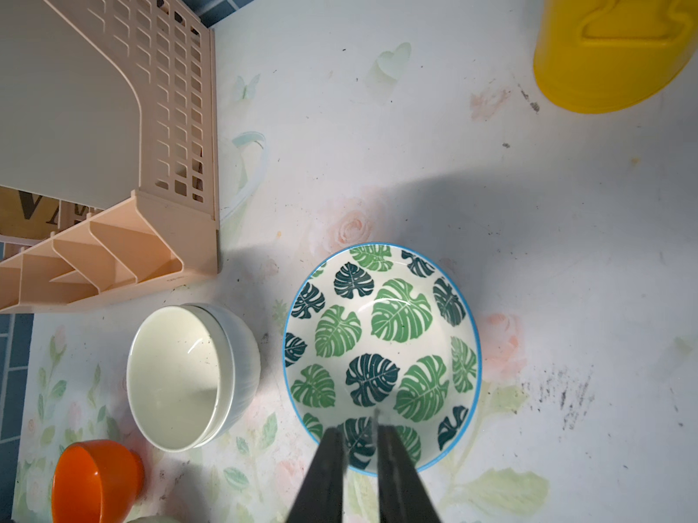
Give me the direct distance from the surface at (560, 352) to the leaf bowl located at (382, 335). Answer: About 4.9 inches.
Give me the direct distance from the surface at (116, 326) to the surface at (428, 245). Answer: About 18.4 inches.
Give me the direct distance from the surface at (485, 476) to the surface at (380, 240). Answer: About 7.5 inches.
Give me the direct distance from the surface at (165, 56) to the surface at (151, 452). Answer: About 17.7 inches.
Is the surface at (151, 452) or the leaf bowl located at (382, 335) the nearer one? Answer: The leaf bowl located at (382, 335).
